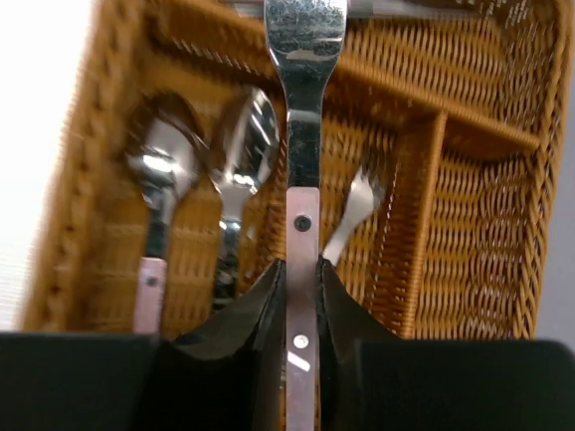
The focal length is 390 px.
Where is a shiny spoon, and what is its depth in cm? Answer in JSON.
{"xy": [162, 160], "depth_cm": 22.0}
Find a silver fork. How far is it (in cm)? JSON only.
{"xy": [305, 11], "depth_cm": 12.5}
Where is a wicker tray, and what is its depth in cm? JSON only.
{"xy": [484, 218], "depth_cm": 31.3}
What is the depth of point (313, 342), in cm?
13.3
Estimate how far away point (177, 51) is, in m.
0.22
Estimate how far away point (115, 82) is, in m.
0.17
